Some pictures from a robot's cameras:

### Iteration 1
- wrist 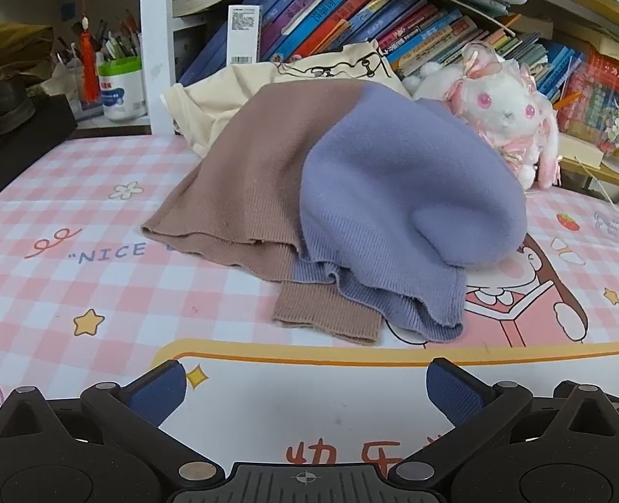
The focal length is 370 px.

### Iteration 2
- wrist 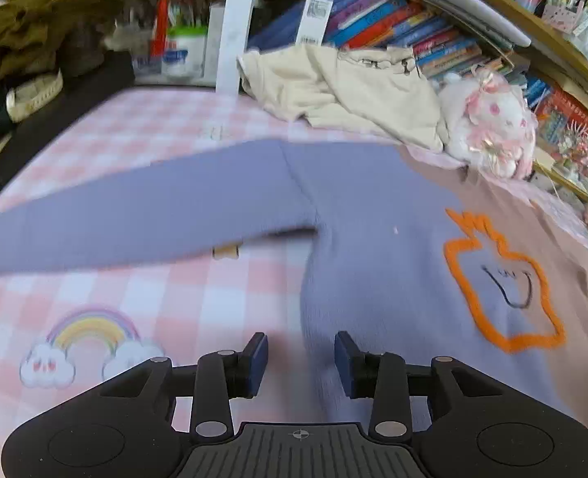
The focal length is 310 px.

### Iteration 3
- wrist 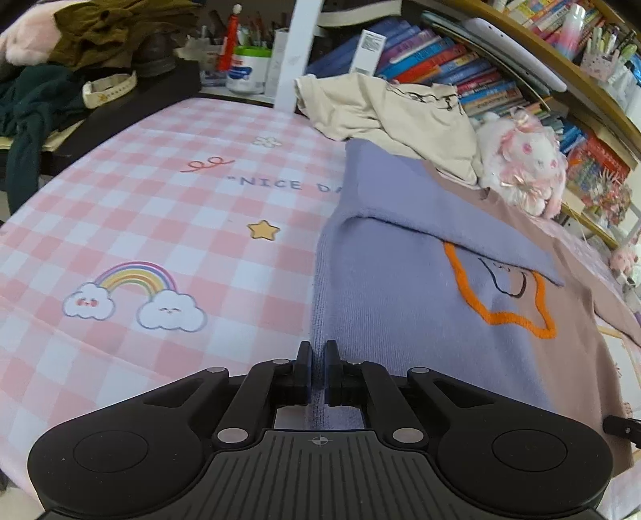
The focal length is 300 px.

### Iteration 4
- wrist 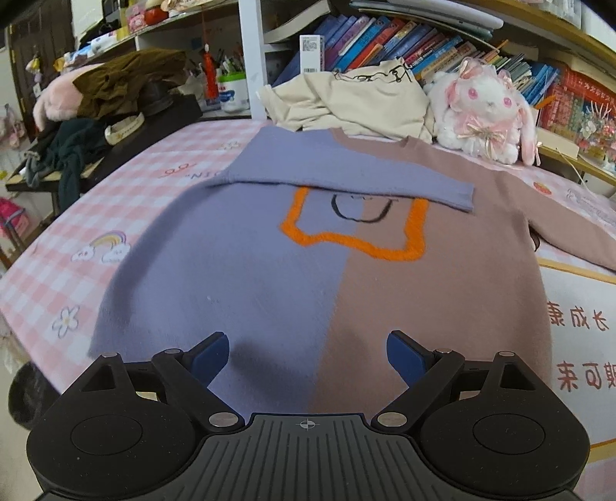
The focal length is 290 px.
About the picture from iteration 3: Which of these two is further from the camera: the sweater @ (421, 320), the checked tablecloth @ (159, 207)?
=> the checked tablecloth
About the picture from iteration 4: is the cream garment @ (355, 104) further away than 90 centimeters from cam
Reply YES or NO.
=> NO
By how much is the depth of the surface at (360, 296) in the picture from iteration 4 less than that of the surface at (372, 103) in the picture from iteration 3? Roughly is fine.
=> 22 centimeters
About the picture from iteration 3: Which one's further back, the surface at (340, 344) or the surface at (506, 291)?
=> the surface at (506, 291)
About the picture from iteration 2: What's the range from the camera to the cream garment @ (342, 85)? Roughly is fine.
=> 42 centimeters
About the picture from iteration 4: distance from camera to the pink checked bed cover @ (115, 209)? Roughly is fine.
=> 33 centimeters
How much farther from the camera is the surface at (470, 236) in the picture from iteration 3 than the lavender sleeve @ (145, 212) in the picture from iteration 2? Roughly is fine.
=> 7 centimeters
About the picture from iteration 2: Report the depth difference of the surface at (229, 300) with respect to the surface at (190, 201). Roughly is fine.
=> -4 centimeters
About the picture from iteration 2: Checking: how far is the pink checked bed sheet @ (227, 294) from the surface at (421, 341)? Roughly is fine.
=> 12 centimeters
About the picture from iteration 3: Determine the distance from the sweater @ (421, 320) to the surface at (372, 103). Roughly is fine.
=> 39 centimeters
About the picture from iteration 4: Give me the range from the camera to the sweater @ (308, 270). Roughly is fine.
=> 22 centimeters
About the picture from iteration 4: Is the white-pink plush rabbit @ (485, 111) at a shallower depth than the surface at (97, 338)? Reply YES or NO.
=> NO
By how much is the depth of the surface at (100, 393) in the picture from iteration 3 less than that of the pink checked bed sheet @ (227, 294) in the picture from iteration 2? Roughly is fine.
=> 7 centimeters
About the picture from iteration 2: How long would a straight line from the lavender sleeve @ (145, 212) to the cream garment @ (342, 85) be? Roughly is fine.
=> 35 centimeters
